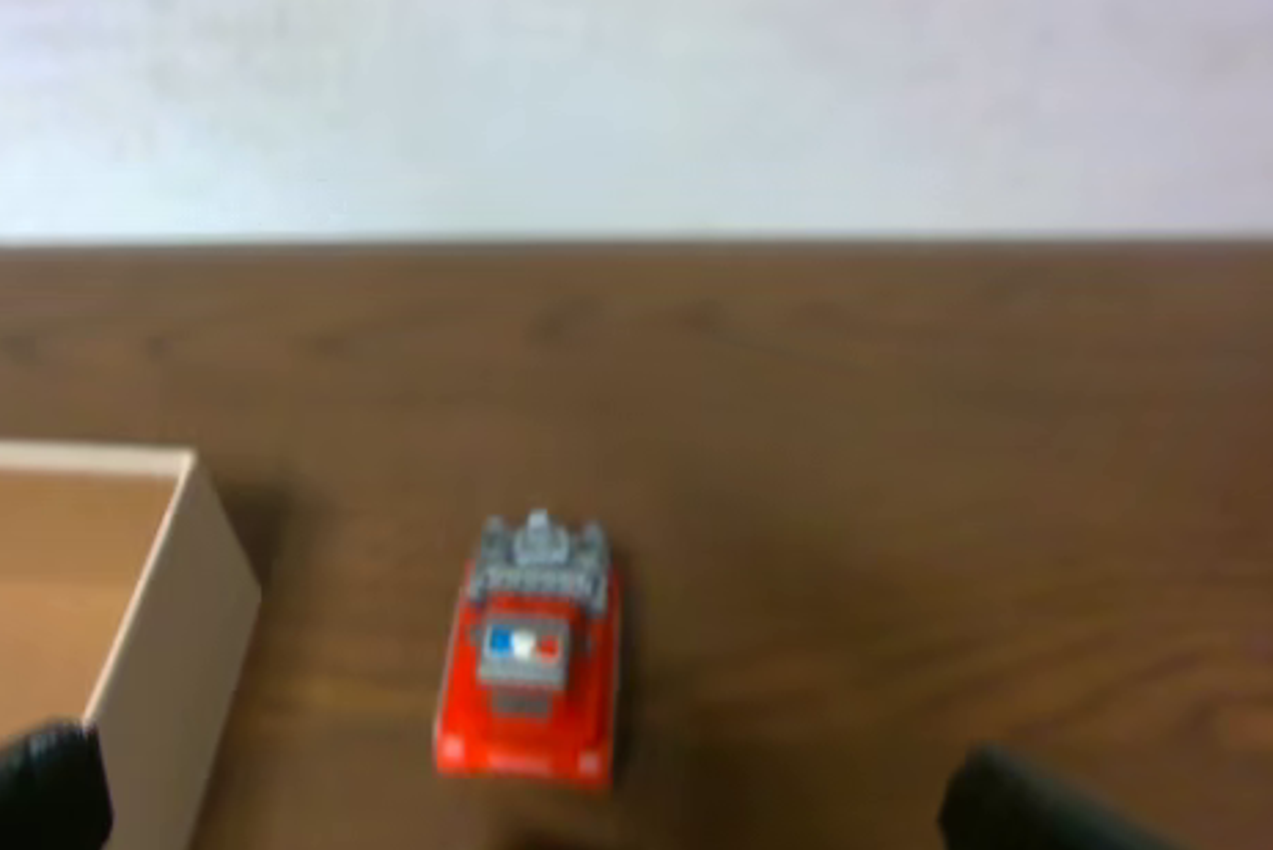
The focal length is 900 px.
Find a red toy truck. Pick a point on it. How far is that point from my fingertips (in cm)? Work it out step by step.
Where the fingertips would meet: pixel (515, 805), depth ≈ 9.5 cm
Red toy truck: pixel (529, 691), depth ≈ 30.8 cm
Ahead = object depth - fingertip depth = 30.8 - 9.5 = 21.3 cm
Right of the fingertips ≈ 0.4 cm
Down from the fingertips ≈ 3.9 cm
Straight-line distance = √(ahead² + right² + down²) = √(21.3² + 0.4² + 3.9²) = 21.7 cm
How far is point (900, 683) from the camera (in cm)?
37.9
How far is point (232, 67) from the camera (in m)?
0.506
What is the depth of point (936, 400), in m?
0.482
